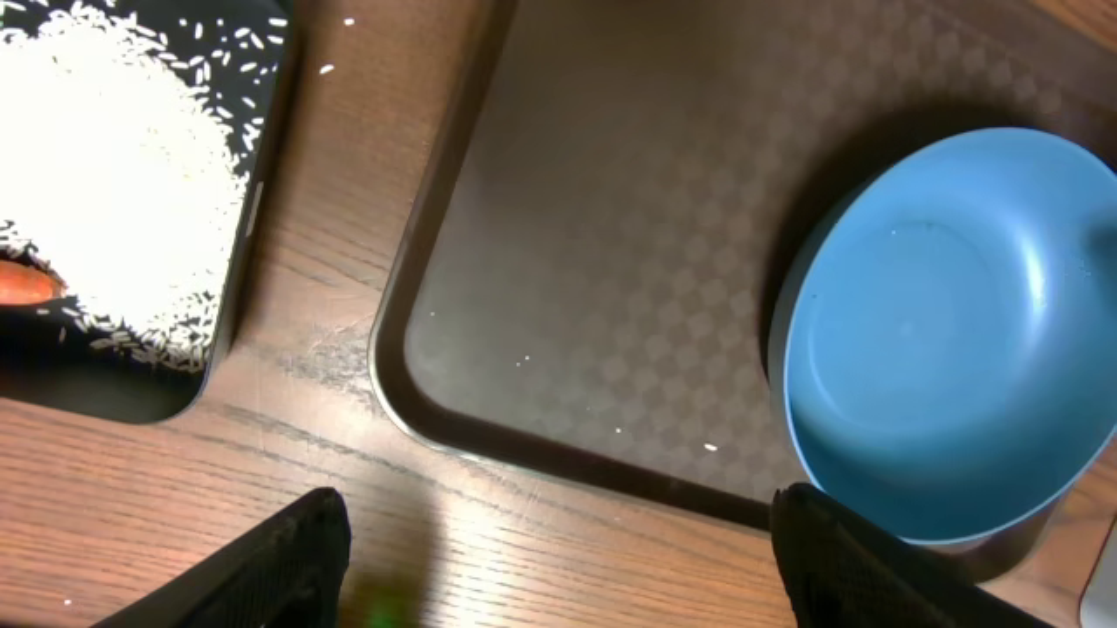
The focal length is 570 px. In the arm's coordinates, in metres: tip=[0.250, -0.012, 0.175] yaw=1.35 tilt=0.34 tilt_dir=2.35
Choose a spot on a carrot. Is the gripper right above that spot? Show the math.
Carrot: pixel (28, 286)
Where the gripper would land: (489, 319)
Gap right in the picture ≈ -0.188 m
Gap up in the picture ≈ 0.019 m
Picture right, in the arm's axes = (cos(yaw), sin(yaw)) = (cos(1.35), sin(1.35)) = (0.219, 0.976)
Picture up, in the arm's axes = (-sin(yaw), cos(yaw)) = (-0.976, 0.219)
Move = gap right * picture right + gap up * picture up = -0.188 * (0.219, 0.976) + 0.019 * (-0.976, 0.219) = (-0.060, -0.179) m
Target = tip + move = (0.250, -0.012) + (-0.060, -0.179) = (0.190, -0.191) m
Length of the move = sqrt((-0.060)^2 + (-0.179)^2) = 0.189 m
Lined up (within 0.02 m)? 0.189 >= 0.02, so no
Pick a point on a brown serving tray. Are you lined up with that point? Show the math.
Brown serving tray: pixel (669, 124)
Where the gripper would land: (489, 319)
Gap right in the picture ≈ 0.086 m
Gap up in the picture ≈ 0.092 m
Picture right, in the arm's axes = (cos(yaw), sin(yaw)) = (cos(1.35), sin(1.35)) = (0.219, 0.976)
Picture up, in the arm's axes = (-sin(yaw), cos(yaw)) = (-0.976, 0.219)
Move = gap right * picture right + gap up * picture up = 0.086 * (0.219, 0.976) + 0.092 * (-0.976, 0.219) = (-0.071, 0.104) m
Target = tip + move = (0.250, -0.012) + (-0.071, 0.104) = (0.179, 0.092) m
Length of the move = sqrt((-0.071)^2 + 0.104^2) = 0.126 m
Lined up (within 0.02 m)? 0.126 >= 0.02, so no
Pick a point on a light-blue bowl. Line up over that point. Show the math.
Light-blue bowl: pixel (948, 356)
Where the gripper would land: (489, 319)
Gap right in the picture ≈ 0.259 m
Gap up in the picture ≈ -0.028 m
Picture right, in the arm's axes = (cos(yaw), sin(yaw)) = (cos(1.35), sin(1.35)) = (0.219, 0.976)
Picture up, in the arm's axes = (-sin(yaw), cos(yaw)) = (-0.976, 0.219)
Move = gap right * picture right + gap up * picture up = 0.259 * (0.219, 0.976) + (-0.028) * (-0.976, 0.219) = (0.084, 0.247) m
Target = tip + move = (0.250, -0.012) + (0.084, 0.247) = (0.334, 0.235) m
Length of the move = sqrt(0.084^2 + 0.247^2) = 0.261 m
Lined up to begin with (within 0.02 m)? 0.261 >= 0.02, so no
